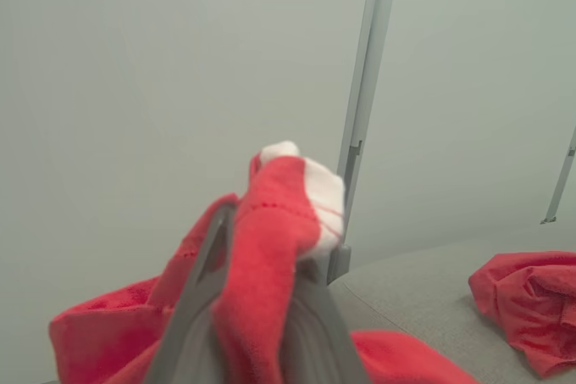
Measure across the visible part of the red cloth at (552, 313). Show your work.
Physical size ~ 14.4 cm
Edge pixels: (547, 251), (558, 372)
Size in pixels = sqrt((558 - 547)**2 + (372 - 251)**2) = 121 px
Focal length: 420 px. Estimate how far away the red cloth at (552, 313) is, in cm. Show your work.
Distance from the camera = focal length * physical size / size in pixels = 420 * 14.4 / 121 = 50.0 cm
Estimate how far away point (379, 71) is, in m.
0.918
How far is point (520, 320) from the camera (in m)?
0.486
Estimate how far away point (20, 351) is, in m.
0.675
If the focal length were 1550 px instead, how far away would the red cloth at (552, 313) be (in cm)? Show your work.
Distance from the camera = focal length * physical size / size in pixels = 1550 * 14.4 / 121 = 184.5 cm
